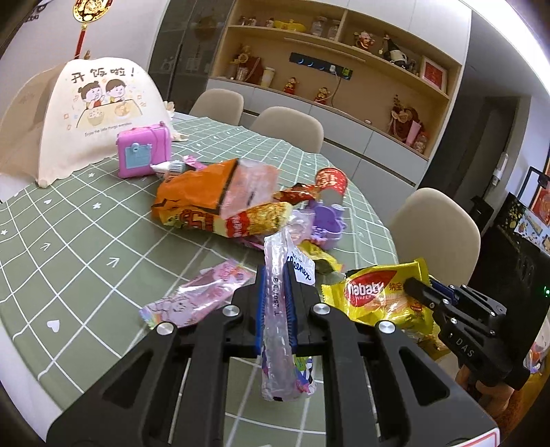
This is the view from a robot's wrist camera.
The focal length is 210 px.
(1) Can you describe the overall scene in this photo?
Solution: A black robotic gripper reaches over a table with a green checked cover, where colorful snack bags and plastic packets are piled up. Pale rounded chairs stand around the table, one with a cartoon cover over its back. Behind them is a built-in shelf holding figurines and other small ornaments.
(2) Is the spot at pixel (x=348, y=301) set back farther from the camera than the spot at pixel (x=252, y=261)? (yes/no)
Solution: No.
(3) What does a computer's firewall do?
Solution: It monitors network traffic and blocks connections that aren't allowed.
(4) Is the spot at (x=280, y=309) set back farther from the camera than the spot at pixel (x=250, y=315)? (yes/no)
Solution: Yes.
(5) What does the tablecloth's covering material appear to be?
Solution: Fabric or vinyl
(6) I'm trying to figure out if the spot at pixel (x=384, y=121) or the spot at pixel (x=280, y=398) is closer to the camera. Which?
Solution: The spot at pixel (x=280, y=398).
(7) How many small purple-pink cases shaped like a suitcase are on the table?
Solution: Just one
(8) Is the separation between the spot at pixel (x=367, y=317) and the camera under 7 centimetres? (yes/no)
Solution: No.
